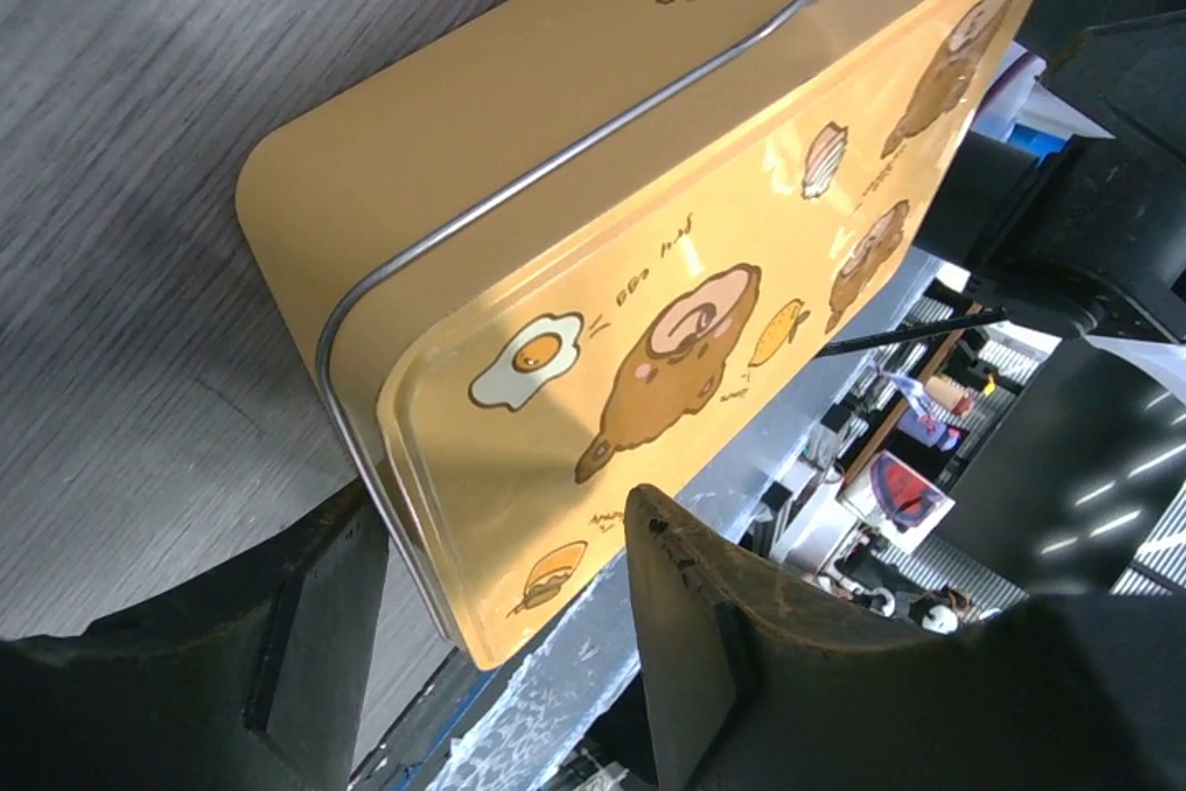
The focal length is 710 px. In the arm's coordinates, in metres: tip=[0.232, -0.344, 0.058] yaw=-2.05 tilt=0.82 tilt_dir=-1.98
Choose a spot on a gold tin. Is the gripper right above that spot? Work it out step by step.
Gold tin: at (557, 341)
Going straight down, the gripper lands at: (503, 485)
Error right in the image: about -0.002 m
Error up in the image: about 0.051 m
Image right, in the arm's axes = (cos(yaw), sin(yaw)) = (cos(-2.05), sin(-2.05)) = (-0.461, -0.887)
Image up, in the arm's axes = (-sin(yaw), cos(yaw)) = (0.887, -0.461)
Move = error right * image right + error up * image up = -0.002 * (-0.461, -0.887) + 0.051 * (0.887, -0.461) = (0.046, -0.022) m
Goal = tip + move = (0.232, -0.344) + (0.046, -0.022) = (0.278, -0.366) m
Length of the move = sqrt(0.046^2 + (-0.022)^2) = 0.051 m
Lined up (within 0.02 m)? 0.051 >= 0.02, so no
